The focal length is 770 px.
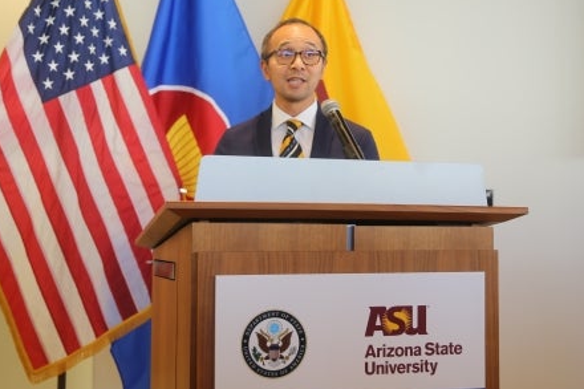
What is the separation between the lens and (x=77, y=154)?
242 centimetres

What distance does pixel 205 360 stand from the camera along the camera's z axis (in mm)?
1179

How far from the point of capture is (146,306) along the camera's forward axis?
2445mm

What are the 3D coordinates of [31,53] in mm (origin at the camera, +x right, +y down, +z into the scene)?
(-815, -440, 2416)

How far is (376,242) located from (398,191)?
0.39ft

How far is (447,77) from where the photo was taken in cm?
289

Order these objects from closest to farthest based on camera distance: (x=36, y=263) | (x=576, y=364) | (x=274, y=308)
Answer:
1. (x=274, y=308)
2. (x=36, y=263)
3. (x=576, y=364)

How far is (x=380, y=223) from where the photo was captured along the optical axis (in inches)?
53.1

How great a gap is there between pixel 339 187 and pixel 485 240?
276mm

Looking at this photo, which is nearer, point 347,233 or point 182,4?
point 347,233

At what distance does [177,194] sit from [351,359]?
1.36m

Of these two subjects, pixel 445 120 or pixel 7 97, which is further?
pixel 445 120

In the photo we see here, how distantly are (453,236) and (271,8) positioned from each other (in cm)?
193

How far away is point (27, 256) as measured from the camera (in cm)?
230

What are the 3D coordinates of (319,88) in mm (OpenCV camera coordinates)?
(101, -391, 2827)

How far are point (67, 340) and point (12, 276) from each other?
0.83 ft

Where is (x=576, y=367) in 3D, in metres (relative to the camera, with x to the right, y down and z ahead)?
(1.01, 0.61, 2.72)

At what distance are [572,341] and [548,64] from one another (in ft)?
3.31

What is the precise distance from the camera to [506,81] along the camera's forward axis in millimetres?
2838

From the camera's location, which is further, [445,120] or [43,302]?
[445,120]

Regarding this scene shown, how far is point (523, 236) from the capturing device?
279 centimetres

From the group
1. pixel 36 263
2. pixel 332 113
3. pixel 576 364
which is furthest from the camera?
pixel 576 364

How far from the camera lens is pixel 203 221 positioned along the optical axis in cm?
121
